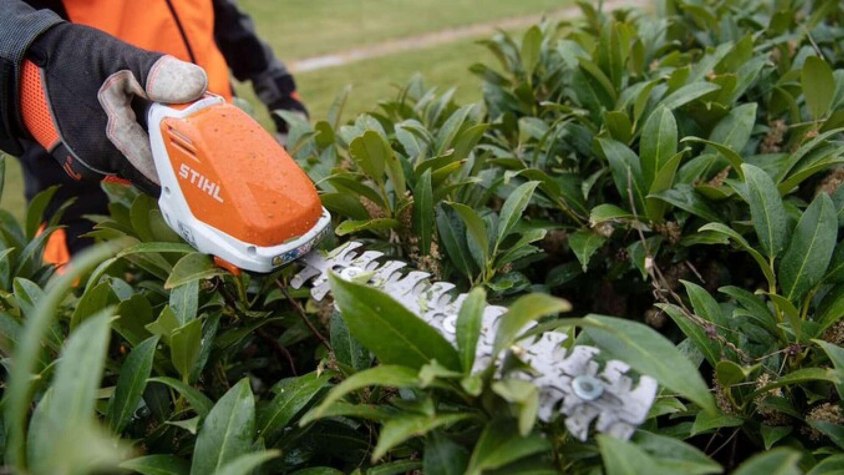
Checking: how far is the work glove at 100,101 from my camera right now (millimetres)? No need to be exact. Digits only.
782

What's the distance to the glossy dark green leaf at 72,393 from the camera position (millimetres)? No need to be exact. Digits only.
517

Checking: how far is the green leaf at 35,347 from my camera right now (millimetres)? No need to be exact. Digits only.
507

The spot at pixel 204,191 — depth (millimetres)? No need to be exact. Digits only.
721

How far is the hedge trimmer from me, looking through this camera (millimetres)? No need to be exact. Digits only.
712

Is the distance from the camera to the spot at pixel 286,405 smaller than the distance from the camera to the spot at pixel 416,201? Yes or no?
yes

Work out how far the spot at pixel 104,144 is from the camera's viewpoint. (Unit: millimetres) No need to be exact. Digits only.
790

